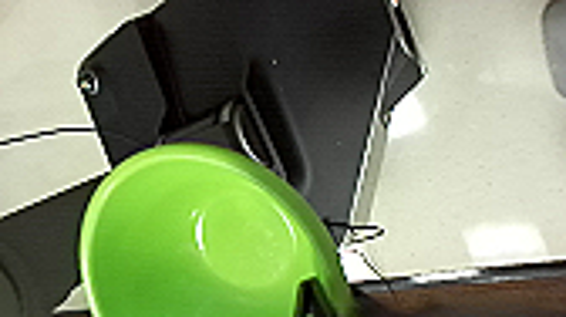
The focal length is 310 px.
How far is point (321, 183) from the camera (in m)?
0.476
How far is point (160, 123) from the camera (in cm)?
59.8
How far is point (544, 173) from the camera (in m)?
0.658
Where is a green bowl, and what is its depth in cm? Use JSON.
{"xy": [203, 237], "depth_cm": 17.9}
